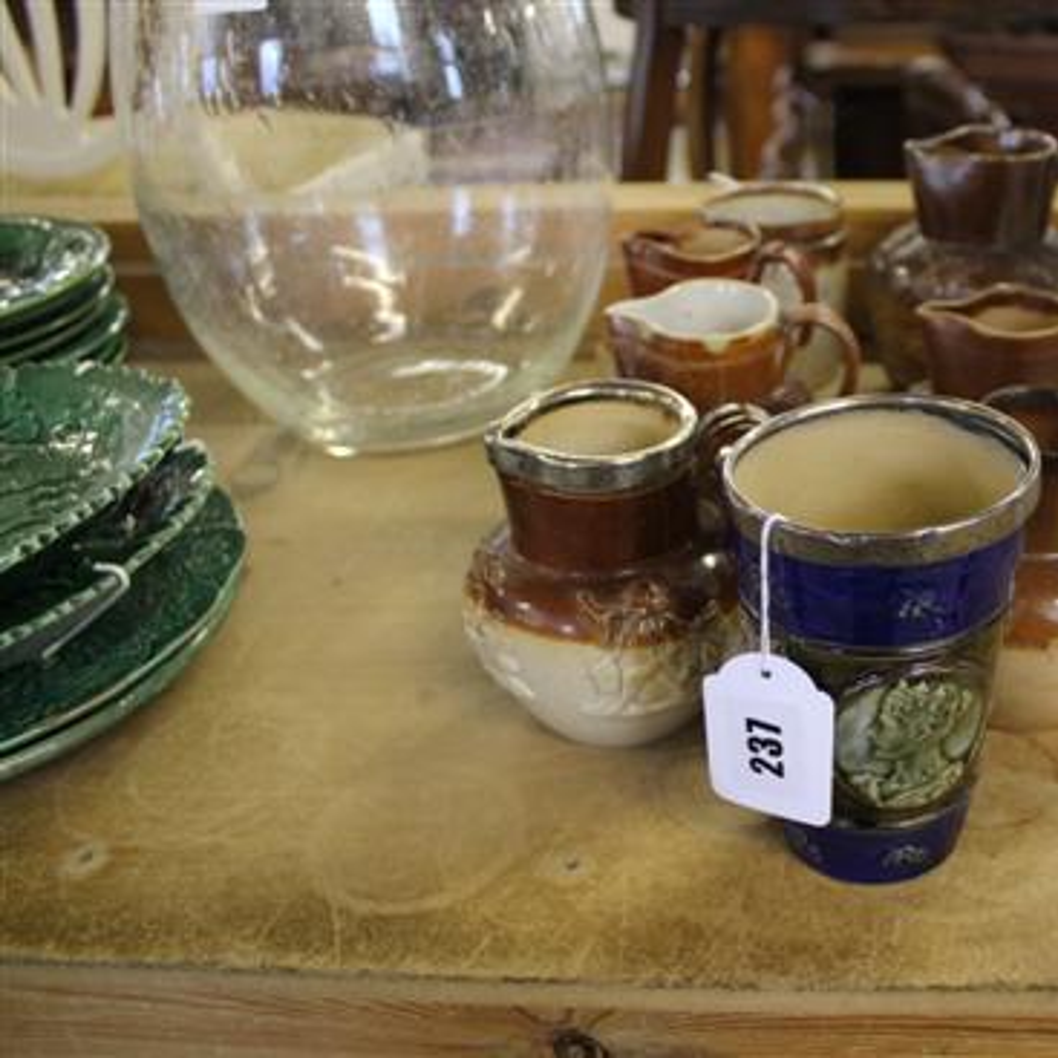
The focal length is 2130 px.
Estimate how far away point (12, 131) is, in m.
0.925
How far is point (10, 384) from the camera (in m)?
0.730
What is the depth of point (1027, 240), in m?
0.801
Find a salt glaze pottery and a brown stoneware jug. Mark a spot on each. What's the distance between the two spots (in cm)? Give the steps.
Salt glaze pottery: at (886, 603), depth ≈ 55.1 cm
Brown stoneware jug: at (603, 560), depth ≈ 63.2 cm
Gap in the image plane ≈ 8.1 cm
Depth gap = 63.2 − 55.1 = 8.1 cm
Total distance = √(gap in the image plane² + depth gap²) = √(8.1² + 8.1²) = 11.5 cm
